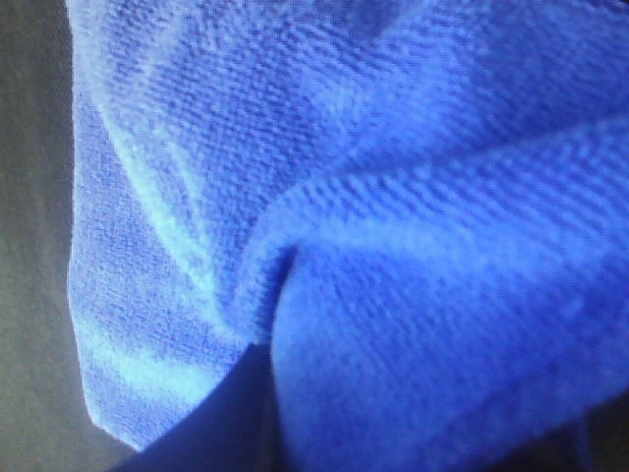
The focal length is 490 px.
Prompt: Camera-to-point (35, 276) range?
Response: 179 millimeters

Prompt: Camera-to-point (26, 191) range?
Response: 166 millimeters

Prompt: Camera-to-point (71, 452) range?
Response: 205 millimeters

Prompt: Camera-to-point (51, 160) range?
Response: 152 millimeters

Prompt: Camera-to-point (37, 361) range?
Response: 199 millimeters

